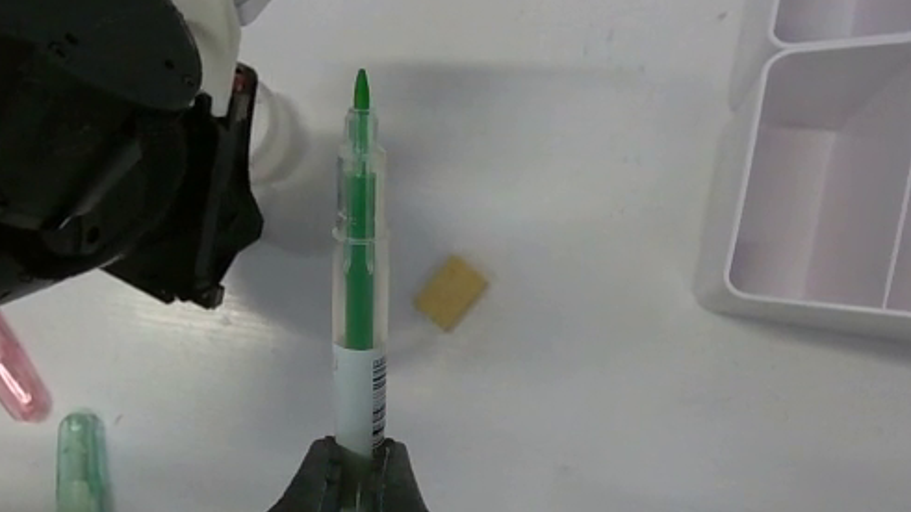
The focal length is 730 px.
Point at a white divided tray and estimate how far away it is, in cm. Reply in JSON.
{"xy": [837, 223], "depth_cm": 31.0}
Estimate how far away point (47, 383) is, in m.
0.415
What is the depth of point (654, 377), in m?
0.343
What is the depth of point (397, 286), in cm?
37.2
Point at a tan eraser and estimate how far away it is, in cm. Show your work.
Pixel: (457, 286)
Endpoints: (431, 318), (472, 267)
Span in pixels = √((472 − 431)² + (318 − 267)²) = 65 px
Physical span ≈ 3.2 cm
Depth = focal length × physical span ÷ span in pixels = 730 × 3.2 ÷ 65 = 35.9 cm
